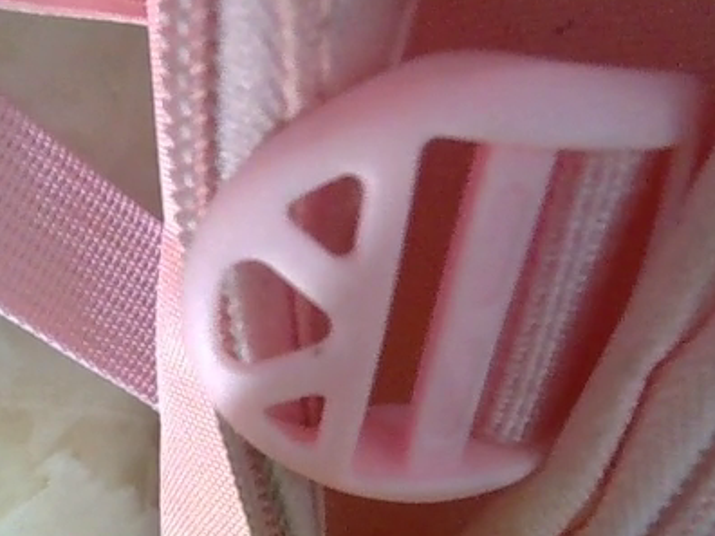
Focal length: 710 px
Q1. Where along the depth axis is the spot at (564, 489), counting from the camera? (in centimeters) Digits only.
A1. 6.9

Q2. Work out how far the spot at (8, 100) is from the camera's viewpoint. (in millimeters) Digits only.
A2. 95

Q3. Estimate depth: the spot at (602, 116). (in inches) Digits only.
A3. 2.1

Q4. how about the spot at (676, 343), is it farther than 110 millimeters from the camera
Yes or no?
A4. no

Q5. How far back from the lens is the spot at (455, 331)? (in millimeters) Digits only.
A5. 60

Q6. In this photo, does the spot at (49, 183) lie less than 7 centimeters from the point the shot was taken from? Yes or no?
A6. no

